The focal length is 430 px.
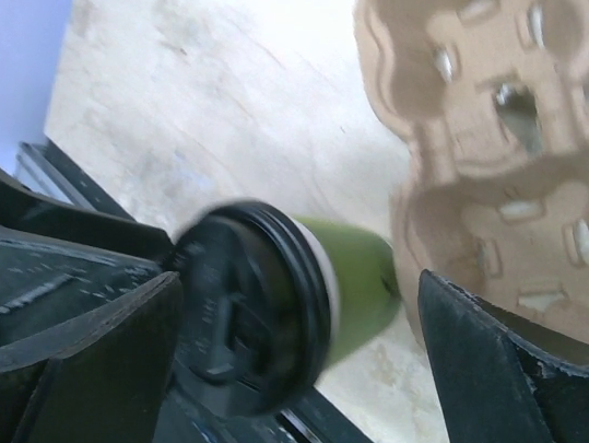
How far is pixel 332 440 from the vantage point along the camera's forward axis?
277 millimetres

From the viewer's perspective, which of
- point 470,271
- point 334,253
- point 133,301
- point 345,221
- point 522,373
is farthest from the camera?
point 345,221

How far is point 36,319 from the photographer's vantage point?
0.162 metres

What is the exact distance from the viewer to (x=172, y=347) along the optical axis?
138 millimetres

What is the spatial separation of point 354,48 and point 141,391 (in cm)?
23.0

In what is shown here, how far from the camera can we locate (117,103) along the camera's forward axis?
432 mm

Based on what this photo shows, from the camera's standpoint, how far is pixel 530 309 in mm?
203

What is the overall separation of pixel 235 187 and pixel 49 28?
0.370m

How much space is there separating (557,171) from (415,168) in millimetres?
60

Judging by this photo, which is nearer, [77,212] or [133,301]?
[133,301]

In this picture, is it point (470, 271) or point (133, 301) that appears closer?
point (133, 301)

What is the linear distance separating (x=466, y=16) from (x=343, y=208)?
12.5 centimetres

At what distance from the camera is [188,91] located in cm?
36.5

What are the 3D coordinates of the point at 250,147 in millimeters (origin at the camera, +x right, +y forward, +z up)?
(-32, 321, 55)

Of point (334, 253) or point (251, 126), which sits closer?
point (334, 253)

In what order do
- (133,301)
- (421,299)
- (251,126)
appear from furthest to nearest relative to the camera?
(251,126)
(421,299)
(133,301)

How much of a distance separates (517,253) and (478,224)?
0.023m

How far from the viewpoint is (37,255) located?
15.9 cm

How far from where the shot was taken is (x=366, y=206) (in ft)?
0.858

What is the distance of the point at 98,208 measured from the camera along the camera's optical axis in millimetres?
461

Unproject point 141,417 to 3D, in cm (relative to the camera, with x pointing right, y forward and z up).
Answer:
(-4.0, 11.2, -5.1)

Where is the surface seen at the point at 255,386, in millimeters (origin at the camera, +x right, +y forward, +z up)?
(-14, 154, -60)

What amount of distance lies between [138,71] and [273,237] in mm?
323
